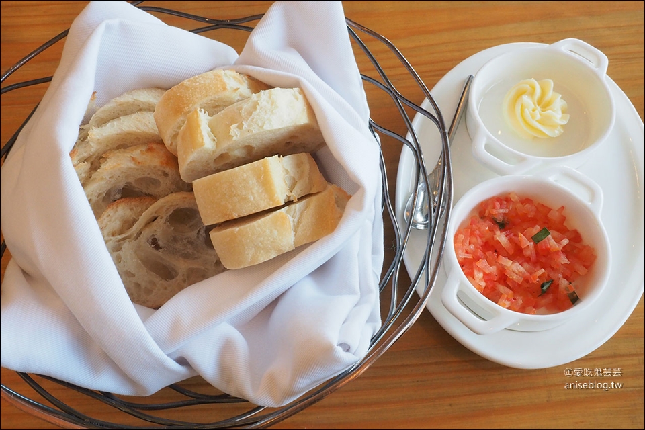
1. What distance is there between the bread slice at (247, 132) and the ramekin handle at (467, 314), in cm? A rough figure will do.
approximately 15 cm
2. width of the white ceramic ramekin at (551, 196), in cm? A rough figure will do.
approximately 9 cm
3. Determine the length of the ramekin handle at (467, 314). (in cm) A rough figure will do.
approximately 4 cm
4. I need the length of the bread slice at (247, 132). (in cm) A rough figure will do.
approximately 7 cm
